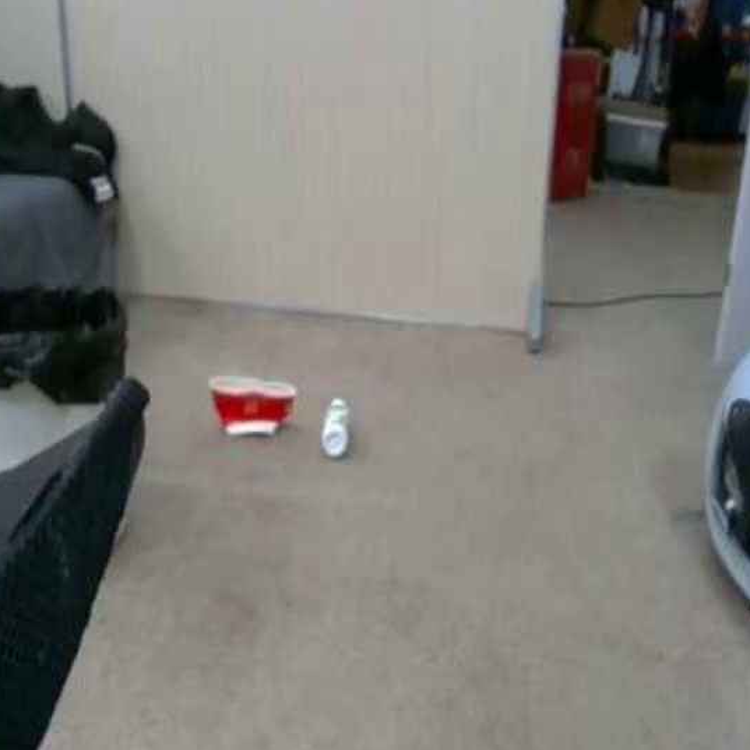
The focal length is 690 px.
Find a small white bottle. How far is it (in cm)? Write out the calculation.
Position in the image: (338, 415)
Edges: (335, 398), (335, 458)
Size in the image = 458 - 398 = 60 px
True size: about 10.5 cm
Depth = focal length * true size / size in the image = 690 * 10.5 / 60 = 120.8 cm
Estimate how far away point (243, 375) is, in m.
1.537
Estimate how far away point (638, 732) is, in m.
0.745
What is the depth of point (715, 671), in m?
0.828
